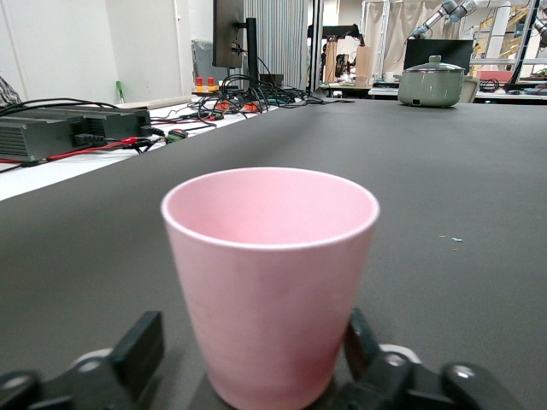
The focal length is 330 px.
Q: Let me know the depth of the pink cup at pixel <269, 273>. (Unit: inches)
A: Estimated at 3.5 inches.
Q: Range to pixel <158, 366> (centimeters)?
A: 15.2 centimeters, roughly.
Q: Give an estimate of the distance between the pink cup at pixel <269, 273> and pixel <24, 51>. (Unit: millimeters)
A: Best guess: 2618 millimeters.
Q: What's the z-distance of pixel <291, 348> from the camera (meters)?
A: Its depth is about 0.107 meters.
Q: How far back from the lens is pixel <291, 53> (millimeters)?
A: Somewhere near 2723 millimeters.
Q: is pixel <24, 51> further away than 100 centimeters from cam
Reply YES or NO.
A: YES.
